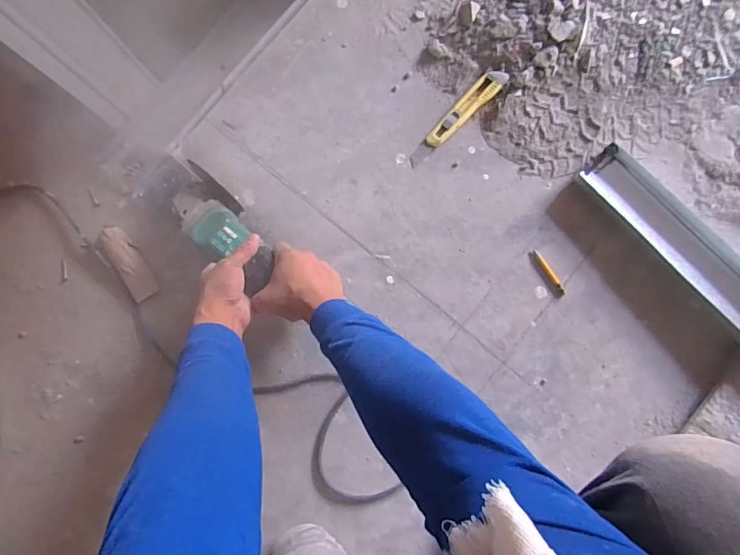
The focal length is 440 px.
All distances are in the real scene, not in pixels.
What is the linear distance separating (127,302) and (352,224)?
14.10 inches

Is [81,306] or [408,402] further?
[81,306]

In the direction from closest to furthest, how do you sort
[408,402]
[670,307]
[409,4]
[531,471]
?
[531,471] < [408,402] < [670,307] < [409,4]

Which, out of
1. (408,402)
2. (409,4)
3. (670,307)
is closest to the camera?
(408,402)

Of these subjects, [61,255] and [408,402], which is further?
[61,255]

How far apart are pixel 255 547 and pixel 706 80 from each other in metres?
0.848

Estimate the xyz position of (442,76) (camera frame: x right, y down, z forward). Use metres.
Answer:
(0.114, -0.316, 0.688)

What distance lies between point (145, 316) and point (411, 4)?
0.642 m

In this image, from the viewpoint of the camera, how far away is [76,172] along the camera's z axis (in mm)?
673

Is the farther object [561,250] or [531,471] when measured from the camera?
[561,250]

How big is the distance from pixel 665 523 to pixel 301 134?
0.630 m

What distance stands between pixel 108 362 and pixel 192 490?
0.446m

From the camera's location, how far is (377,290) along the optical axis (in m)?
0.662

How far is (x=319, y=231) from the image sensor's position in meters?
0.671

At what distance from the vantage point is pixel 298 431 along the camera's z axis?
2.113 ft

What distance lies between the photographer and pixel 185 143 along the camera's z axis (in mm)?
686

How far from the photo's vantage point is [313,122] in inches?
27.00

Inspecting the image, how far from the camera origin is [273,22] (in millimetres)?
702

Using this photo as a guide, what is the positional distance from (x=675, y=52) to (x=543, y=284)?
40.9cm

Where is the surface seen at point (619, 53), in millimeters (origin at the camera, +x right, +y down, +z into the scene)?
(380, -342, 668)

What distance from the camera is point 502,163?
0.676m

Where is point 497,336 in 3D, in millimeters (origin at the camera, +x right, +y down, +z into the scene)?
(190, 88, 652)

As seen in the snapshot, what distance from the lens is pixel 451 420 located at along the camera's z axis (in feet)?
1.101
